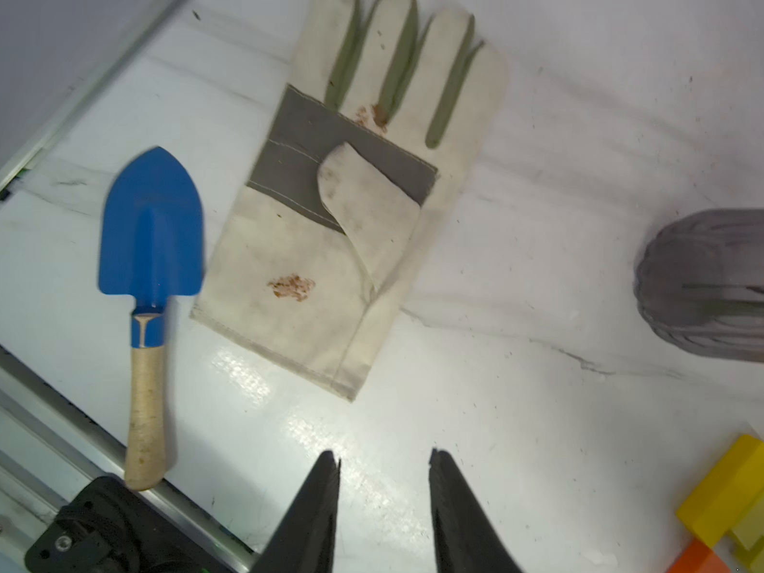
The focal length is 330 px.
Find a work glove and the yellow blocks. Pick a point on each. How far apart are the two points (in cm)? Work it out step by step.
Work glove: pixel (348, 225), depth ≈ 22.3 cm
Yellow blocks: pixel (734, 490), depth ≈ 27.4 cm
Gap across the image ≈ 37.7 cm
Depth gap = 27.4 − 22.3 = 5.1 cm
Distance = √(gap across the image² + depth gap²) = √(37.7² + 5.1²) = 38.0 cm
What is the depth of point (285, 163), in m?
0.227
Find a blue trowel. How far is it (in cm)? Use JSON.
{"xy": [151, 225], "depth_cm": 21.7}
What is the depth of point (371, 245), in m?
0.223
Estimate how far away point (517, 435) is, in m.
0.262
